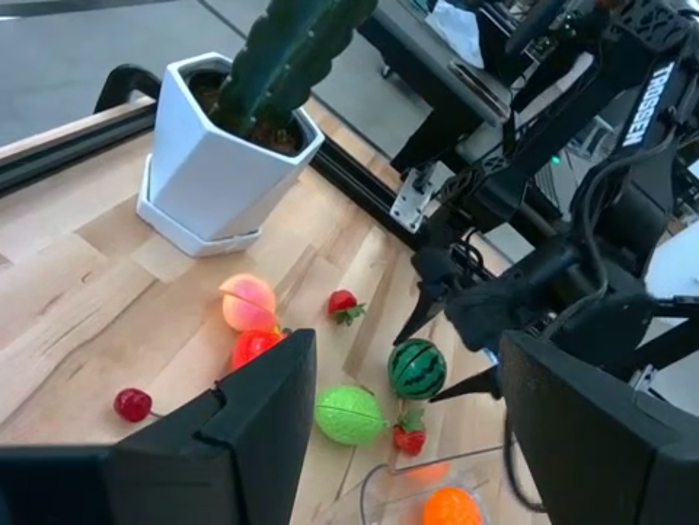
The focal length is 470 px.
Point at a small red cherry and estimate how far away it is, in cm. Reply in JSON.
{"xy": [131, 401], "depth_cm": 31.8}
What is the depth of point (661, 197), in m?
0.401
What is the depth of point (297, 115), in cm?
45.0
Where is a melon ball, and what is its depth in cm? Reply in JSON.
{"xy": [348, 413], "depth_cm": 39.3}
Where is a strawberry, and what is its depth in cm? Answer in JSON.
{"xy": [409, 432], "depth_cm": 45.4}
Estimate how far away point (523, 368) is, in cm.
9.3
